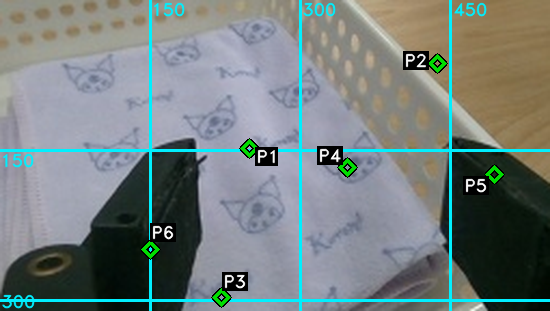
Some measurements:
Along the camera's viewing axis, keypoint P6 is 0.072 m out.
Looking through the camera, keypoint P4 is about 0.222 m away.
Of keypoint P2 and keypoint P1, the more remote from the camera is keypoint P2.
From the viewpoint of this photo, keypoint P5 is 0.084 m away.
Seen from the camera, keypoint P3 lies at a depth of 0.184 m.
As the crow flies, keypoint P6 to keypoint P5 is 0.061 m.
